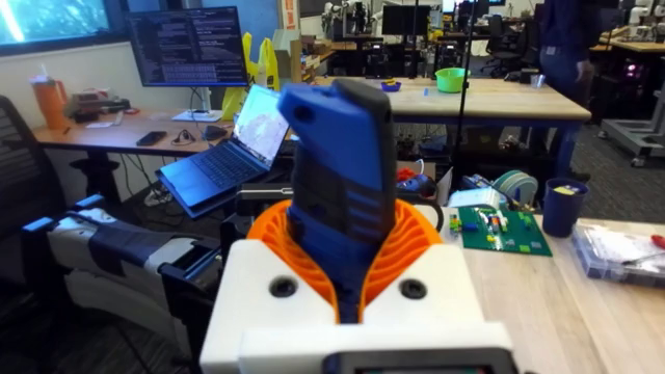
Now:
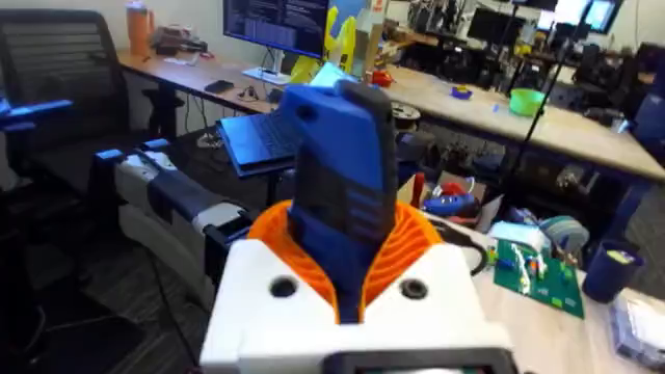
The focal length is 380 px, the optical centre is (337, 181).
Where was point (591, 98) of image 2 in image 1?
[507, 63]
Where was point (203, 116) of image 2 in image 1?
[143, 174]
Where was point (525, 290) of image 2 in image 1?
[493, 246]
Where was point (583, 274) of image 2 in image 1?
[540, 217]
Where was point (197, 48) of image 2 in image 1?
[120, 106]
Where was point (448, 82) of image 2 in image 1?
[376, 79]
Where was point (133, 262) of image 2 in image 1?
[106, 342]
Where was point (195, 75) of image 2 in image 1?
[124, 133]
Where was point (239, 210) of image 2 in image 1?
[192, 241]
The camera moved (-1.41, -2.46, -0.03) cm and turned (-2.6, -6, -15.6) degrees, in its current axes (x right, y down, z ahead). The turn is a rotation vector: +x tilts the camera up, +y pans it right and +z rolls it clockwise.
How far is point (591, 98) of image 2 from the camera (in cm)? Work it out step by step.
In image 1: (507, 63)
Lens distortion: small
Corrected for the turn = (507, 63) rotated by (2.6, 6, 15.6) degrees = (590, 96)
Disparity in y = 96 - 98 = -2 px, too small to triangulate
Estimated depth: about 600.7 cm
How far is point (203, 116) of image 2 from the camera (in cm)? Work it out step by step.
In image 1: (143, 174)
Lens distortion: small
Corrected for the turn = (143, 174) rotated by (2.6, 6, 15.6) degrees = (200, 113)
Disparity in x = 200 - 203 = -3 px, too small to triangulate
Estimated depth: about 310.0 cm
